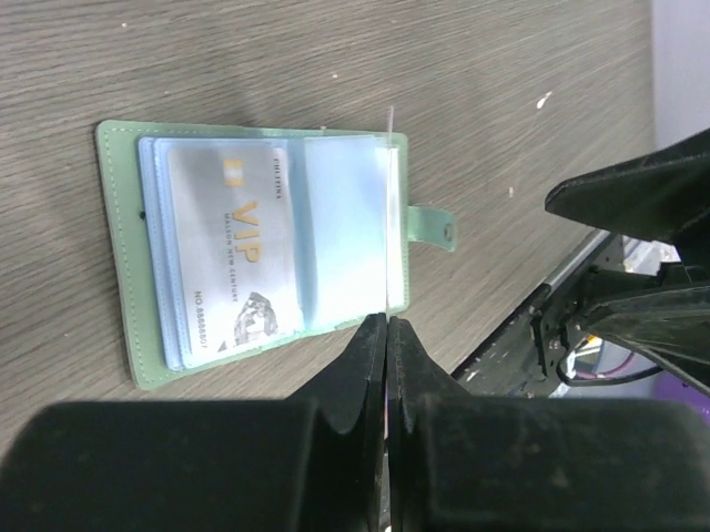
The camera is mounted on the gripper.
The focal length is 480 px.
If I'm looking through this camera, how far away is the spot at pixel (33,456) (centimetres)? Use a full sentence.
The distance from the camera to the spot at pixel (33,456) is 3.4 cm.
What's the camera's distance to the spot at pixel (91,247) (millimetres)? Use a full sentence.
The spot at pixel (91,247) lies at roughly 184 mm from the camera.
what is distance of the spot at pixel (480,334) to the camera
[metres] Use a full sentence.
The distance between the lens and the spot at pixel (480,334) is 0.364 m.
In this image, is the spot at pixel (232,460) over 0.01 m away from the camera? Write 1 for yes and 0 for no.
1
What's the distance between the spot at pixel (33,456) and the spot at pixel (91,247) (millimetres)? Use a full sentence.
The spot at pixel (33,456) and the spot at pixel (91,247) sit about 169 mm from each other.
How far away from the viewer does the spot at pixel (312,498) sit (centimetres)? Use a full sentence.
The estimated depth of the spot at pixel (312,498) from the camera is 3.8 cm.
